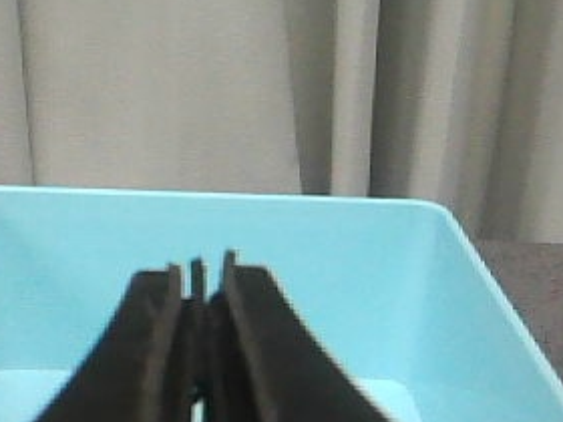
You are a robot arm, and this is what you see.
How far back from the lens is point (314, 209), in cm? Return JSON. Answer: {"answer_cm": 49.7}
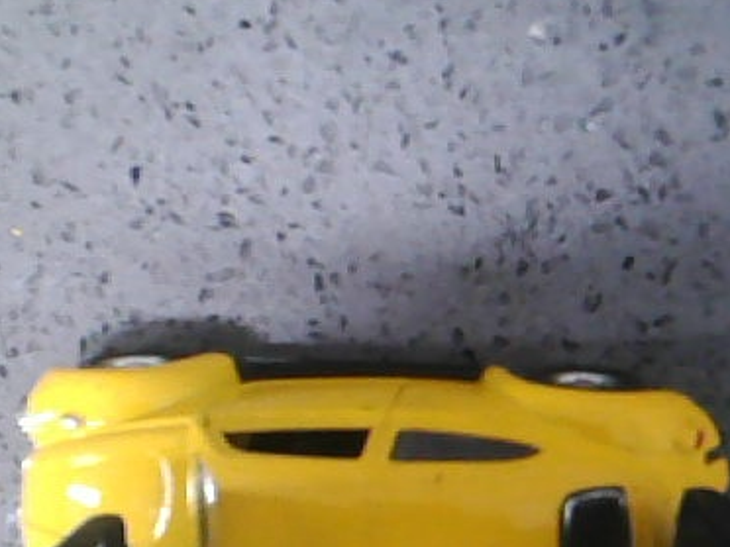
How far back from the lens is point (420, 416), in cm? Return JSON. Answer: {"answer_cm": 12.7}
